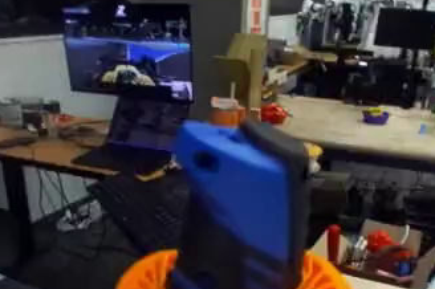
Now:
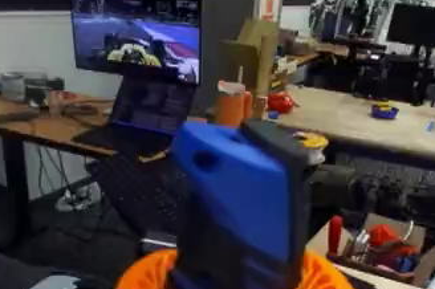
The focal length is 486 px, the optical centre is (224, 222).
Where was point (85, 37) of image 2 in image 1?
[78, 60]
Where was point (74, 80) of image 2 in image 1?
[70, 102]
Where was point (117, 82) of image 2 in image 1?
[112, 103]
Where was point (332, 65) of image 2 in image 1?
[321, 72]
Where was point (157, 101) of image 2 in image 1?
[152, 119]
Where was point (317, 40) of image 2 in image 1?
[306, 48]
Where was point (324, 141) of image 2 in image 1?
[318, 150]
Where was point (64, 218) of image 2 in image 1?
[66, 237]
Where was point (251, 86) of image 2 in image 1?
[243, 100]
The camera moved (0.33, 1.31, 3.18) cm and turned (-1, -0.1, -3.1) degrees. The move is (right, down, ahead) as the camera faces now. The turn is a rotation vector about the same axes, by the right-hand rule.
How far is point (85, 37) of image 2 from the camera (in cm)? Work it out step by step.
Match in image 1: (78, 60)
Lens distortion: small
Corrected for the turn = (78, 60) rotated by (1, 0.1, 3.1) degrees = (87, 43)
Disparity in y = 43 − 37 = 6 px, too small to triangulate
Depth by eye ≈ 200.6 cm
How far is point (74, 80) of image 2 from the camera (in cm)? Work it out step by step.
Match in image 1: (70, 102)
Lens distortion: small
Corrected for the turn = (70, 102) rotated by (1, 0.1, 3.1) degrees = (77, 85)
Disparity in y = 85 − 80 = 5 px, too small to triangulate
Depth by eye ≈ 282.2 cm
